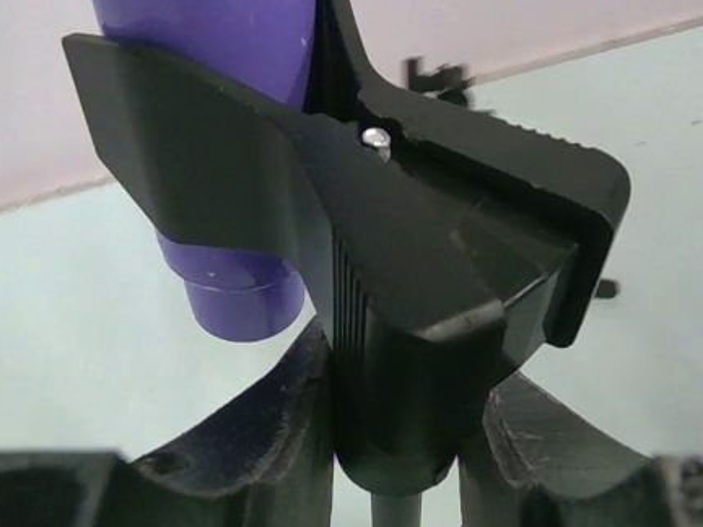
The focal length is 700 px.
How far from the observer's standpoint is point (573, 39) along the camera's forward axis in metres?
0.718

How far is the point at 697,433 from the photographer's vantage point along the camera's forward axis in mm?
427

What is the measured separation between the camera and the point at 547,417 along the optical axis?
0.295 feet

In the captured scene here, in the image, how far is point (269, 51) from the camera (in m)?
0.096

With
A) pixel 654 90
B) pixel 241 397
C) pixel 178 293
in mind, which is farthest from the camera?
pixel 654 90

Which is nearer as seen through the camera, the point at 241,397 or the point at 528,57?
the point at 241,397

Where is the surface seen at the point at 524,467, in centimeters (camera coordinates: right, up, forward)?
(1.8, -2.2, 7.3)

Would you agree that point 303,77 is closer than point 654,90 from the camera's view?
Yes

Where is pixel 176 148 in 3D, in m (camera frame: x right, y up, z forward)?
(-0.025, 0.016, 0.102)

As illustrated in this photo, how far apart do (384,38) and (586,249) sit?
0.594 meters

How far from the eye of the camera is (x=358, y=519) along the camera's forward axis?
414 millimetres

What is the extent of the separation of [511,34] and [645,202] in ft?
0.771

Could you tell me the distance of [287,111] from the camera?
8.9 cm

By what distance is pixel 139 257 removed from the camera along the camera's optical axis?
56.8 cm

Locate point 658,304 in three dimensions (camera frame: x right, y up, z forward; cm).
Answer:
(22.4, -3.0, 49.3)

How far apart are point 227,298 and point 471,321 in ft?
0.247

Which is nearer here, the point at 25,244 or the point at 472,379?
the point at 472,379

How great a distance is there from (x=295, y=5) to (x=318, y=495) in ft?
0.231

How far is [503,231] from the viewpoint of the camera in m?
0.085

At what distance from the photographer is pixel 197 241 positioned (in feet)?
0.381

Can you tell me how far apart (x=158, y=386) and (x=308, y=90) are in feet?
1.357

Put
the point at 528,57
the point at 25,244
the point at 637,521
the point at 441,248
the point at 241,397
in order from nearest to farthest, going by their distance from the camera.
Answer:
the point at 637,521 < the point at 441,248 < the point at 241,397 < the point at 25,244 < the point at 528,57

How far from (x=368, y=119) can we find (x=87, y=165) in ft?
1.941
